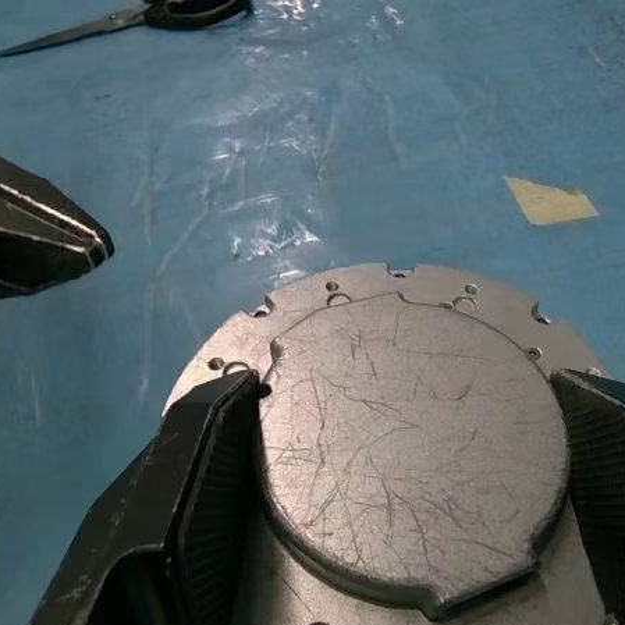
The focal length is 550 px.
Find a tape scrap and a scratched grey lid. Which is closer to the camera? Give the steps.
Tape scrap: at (550, 199), depth ≈ 20.0 cm
Scratched grey lid: at (411, 446), depth ≈ 9.0 cm
Depths: 9.0 < 20.0
Closer to the camera: scratched grey lid
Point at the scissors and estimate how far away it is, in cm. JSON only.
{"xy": [125, 21], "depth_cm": 31.4}
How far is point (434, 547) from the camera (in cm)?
7.8
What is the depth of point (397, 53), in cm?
26.5
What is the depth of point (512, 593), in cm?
7.8
